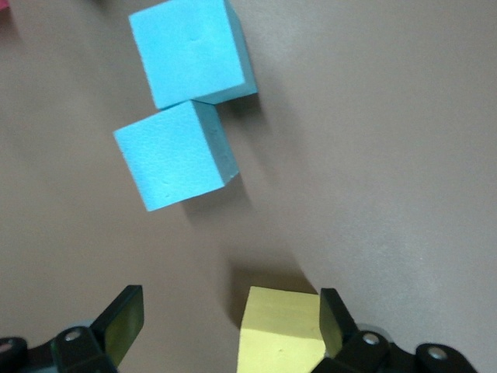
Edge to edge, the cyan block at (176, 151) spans 3.0 inches.
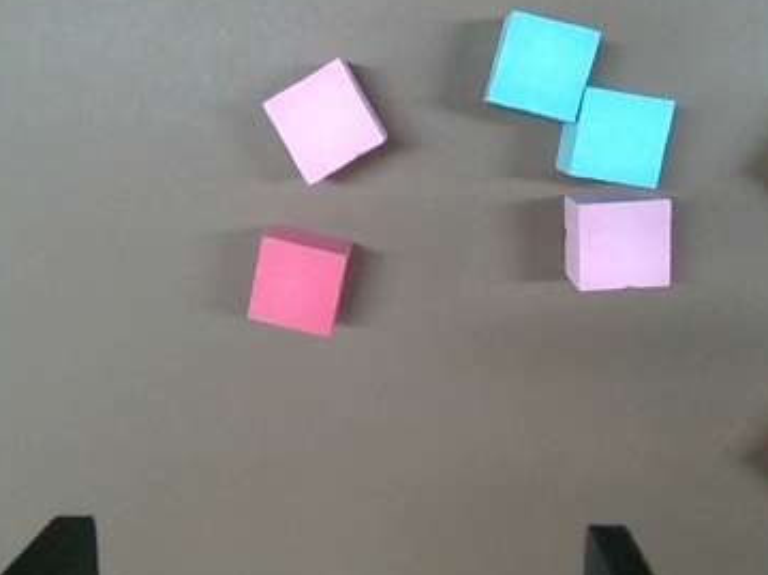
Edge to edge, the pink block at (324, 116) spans 2.4 inches.
